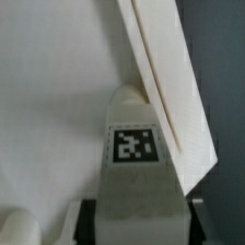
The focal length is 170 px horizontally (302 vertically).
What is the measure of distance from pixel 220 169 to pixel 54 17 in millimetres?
159

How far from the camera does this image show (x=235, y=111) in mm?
149

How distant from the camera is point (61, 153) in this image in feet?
0.49

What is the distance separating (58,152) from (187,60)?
0.11 m

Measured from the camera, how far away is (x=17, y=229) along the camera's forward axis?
0.15 meters

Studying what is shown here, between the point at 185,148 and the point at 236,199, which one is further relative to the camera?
the point at 236,199

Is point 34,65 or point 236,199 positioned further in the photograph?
point 236,199

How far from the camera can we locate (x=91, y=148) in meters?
0.15

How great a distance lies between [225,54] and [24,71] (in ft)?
0.53

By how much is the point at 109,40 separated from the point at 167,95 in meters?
0.05

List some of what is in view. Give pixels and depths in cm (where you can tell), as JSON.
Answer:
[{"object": "leg", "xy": [137, 164]}, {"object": "panel", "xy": [176, 77], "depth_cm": 12.0}]

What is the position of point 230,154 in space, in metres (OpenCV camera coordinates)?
(0.096, 0.017, 0.157)

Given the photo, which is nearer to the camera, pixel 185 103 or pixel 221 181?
pixel 185 103

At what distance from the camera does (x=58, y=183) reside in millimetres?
156

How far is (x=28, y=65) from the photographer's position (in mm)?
134

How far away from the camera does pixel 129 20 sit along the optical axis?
0.366 feet

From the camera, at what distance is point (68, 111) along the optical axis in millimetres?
143

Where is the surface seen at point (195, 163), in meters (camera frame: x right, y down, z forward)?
(0.055, 0.019, 0.134)
